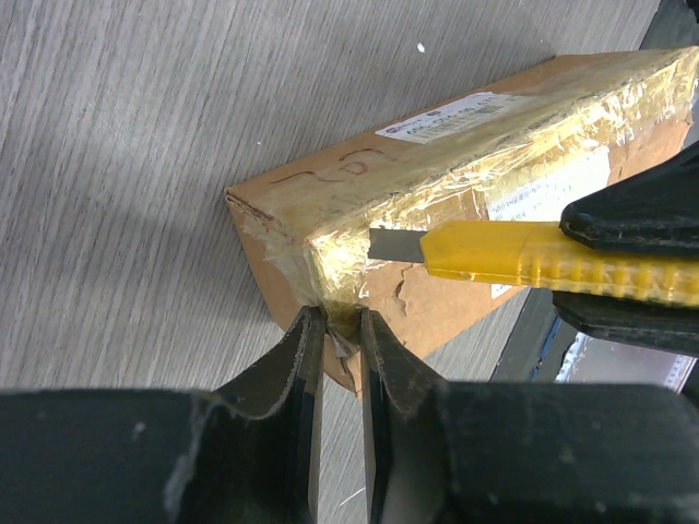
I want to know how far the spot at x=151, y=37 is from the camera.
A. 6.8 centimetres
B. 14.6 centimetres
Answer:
B
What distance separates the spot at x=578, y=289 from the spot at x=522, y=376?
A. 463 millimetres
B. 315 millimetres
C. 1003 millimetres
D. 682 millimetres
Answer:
B
